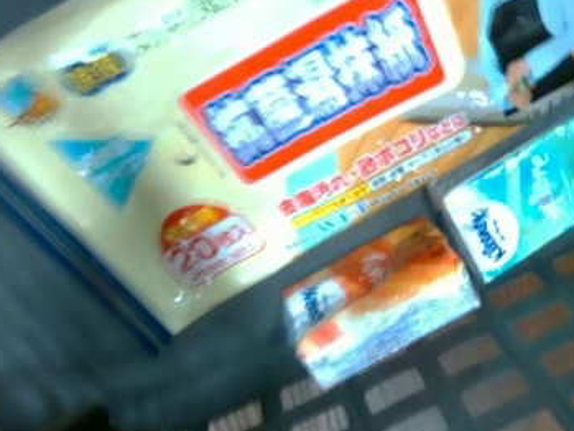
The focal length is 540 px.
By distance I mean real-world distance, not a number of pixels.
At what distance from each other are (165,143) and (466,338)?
147mm

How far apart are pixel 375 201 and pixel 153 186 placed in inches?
3.32

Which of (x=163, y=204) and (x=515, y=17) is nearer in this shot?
(x=515, y=17)

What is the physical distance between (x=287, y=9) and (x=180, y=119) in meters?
0.051

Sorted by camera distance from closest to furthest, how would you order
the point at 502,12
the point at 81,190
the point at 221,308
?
the point at 502,12, the point at 81,190, the point at 221,308

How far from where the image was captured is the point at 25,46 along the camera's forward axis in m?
0.175

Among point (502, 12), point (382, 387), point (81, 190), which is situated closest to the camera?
point (502, 12)

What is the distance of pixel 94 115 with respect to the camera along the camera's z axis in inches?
7.25

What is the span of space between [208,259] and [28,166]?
70 millimetres

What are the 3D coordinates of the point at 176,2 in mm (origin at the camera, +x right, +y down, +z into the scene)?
(-32, -63, 167)

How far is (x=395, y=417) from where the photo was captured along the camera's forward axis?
0.209 metres

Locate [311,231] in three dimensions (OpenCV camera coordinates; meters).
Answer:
(0.011, 0.007, 0.222)

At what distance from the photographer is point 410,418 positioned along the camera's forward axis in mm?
206

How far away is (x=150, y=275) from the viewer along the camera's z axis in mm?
226

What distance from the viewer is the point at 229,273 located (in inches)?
9.05

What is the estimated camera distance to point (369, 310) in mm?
206

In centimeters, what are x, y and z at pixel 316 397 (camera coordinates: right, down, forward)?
(1.3, 8.1, 23.5)

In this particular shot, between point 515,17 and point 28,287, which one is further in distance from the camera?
point 28,287

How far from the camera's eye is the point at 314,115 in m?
0.192

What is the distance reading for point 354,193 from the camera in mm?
213

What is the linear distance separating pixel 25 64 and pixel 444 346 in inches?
7.34

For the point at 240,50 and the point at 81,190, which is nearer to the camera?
the point at 240,50

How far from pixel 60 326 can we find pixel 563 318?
0.217 meters
